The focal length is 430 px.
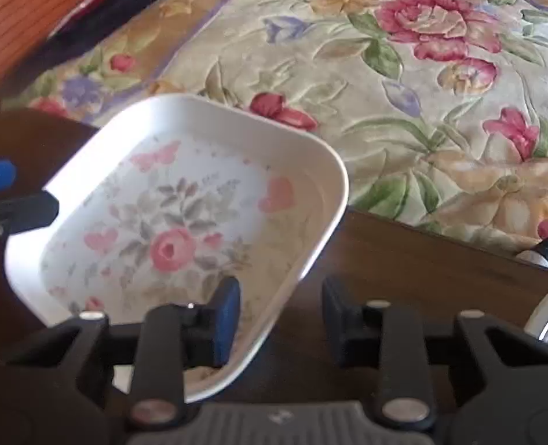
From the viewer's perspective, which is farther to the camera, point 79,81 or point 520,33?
point 520,33

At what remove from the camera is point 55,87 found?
63.7 cm

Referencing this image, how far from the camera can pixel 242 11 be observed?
79.5cm

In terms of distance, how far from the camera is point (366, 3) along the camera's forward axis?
2.655ft

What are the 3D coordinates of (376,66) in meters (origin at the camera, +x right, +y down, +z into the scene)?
(0.177, -0.265, 0.687)

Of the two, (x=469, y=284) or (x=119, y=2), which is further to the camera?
(x=119, y=2)

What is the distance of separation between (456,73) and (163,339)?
0.727 m

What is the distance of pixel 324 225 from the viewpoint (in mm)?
186

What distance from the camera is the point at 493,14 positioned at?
0.764m

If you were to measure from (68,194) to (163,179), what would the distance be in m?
0.055

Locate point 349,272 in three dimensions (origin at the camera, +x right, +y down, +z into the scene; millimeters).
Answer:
(34, 23, 192)

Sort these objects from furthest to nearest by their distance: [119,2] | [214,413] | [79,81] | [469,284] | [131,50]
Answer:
[119,2] > [131,50] > [79,81] > [469,284] > [214,413]

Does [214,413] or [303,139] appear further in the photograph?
[303,139]

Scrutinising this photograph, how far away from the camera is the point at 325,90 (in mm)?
668

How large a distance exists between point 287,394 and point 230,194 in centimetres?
10.4

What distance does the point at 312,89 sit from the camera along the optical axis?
0.670 meters

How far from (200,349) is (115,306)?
4.56 inches

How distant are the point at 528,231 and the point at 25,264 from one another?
531 mm

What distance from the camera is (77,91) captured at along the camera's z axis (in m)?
0.646

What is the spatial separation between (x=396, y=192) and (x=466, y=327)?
0.480 m

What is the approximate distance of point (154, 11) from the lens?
0.789 metres

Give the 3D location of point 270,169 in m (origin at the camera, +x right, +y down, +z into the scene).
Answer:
(-0.002, -0.028, 0.224)

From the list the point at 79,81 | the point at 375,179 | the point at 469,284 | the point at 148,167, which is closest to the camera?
the point at 469,284
